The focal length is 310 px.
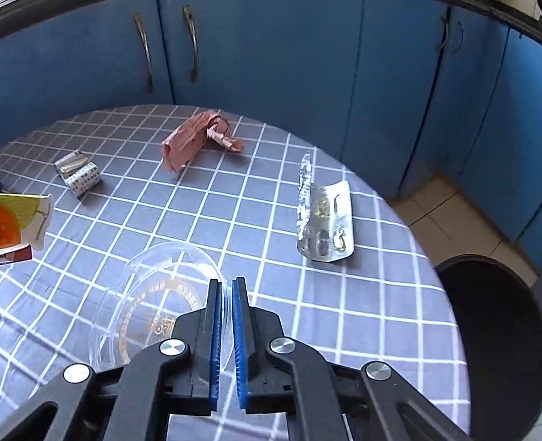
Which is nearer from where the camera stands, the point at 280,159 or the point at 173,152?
the point at 173,152

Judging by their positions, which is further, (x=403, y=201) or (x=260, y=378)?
(x=403, y=201)

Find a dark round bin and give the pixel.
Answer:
[501,350]

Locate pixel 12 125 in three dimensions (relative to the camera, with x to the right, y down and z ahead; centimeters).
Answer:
(-33.0, -12.3, 27.9)

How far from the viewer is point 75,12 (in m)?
0.242

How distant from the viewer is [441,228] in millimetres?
1033

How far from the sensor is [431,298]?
181 mm

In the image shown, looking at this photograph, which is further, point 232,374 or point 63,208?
point 63,208

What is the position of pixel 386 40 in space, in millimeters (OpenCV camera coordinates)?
(259, -370, 535)

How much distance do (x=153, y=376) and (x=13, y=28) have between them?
0.394 meters

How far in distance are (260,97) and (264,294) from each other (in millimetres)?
387

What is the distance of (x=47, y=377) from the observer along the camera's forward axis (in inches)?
4.98

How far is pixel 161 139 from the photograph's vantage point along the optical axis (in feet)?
0.925

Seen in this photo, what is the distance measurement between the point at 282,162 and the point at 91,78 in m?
0.272

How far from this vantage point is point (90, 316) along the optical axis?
160 mm

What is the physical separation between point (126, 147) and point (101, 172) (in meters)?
0.041

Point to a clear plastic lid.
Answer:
(156, 300)

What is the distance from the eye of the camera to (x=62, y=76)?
0.285 m

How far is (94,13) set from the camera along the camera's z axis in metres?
0.257
